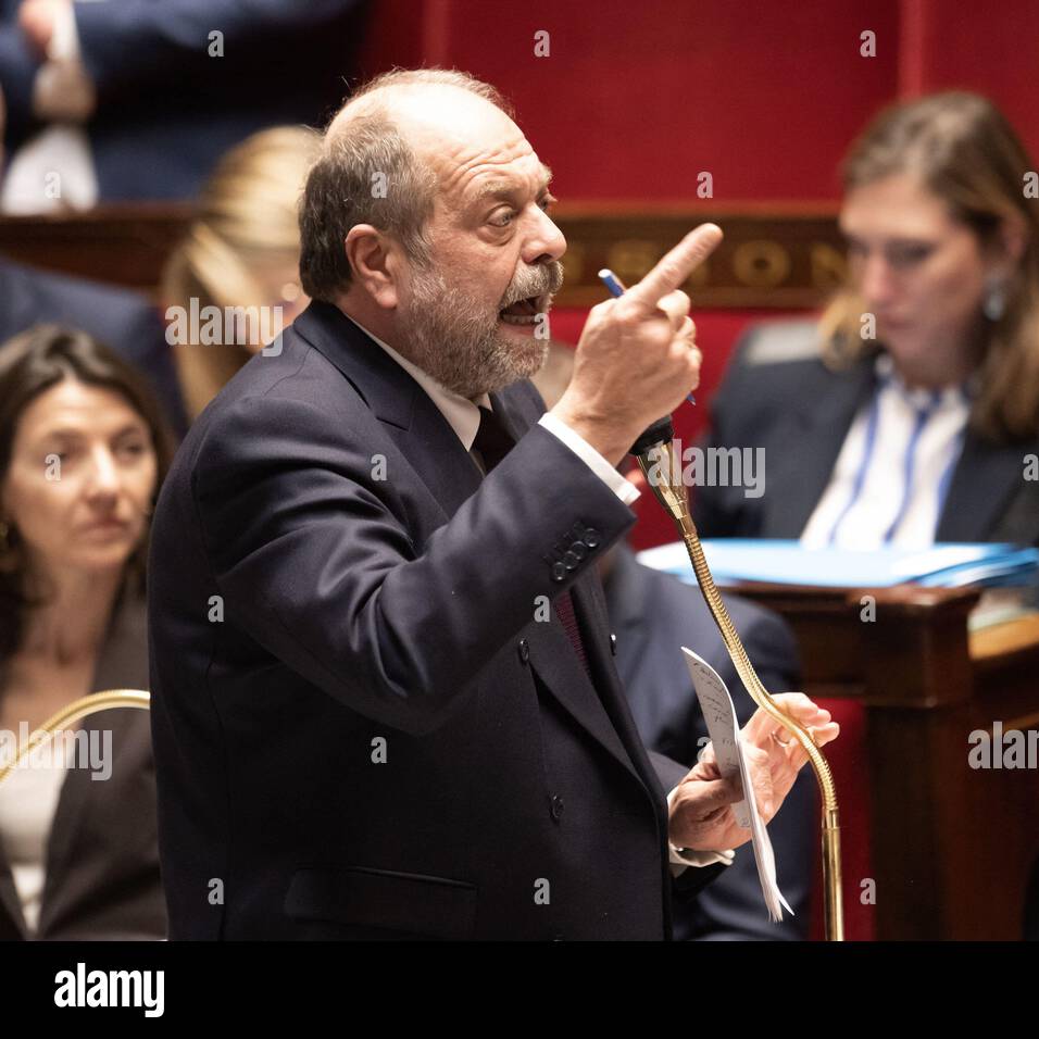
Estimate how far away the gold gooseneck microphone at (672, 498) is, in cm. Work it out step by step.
Edges: (642, 431), (844, 940)
Real size across the line of sight ≈ 34.1 cm
Size in pixels = sqrt((844 - 642)^2 + (940 - 431)^2) = 548 px
Focal length ≈ 3780 px
Distance = focal length * real size / size in pixels = 3780 * 34.1 / 548 = 235.2 cm
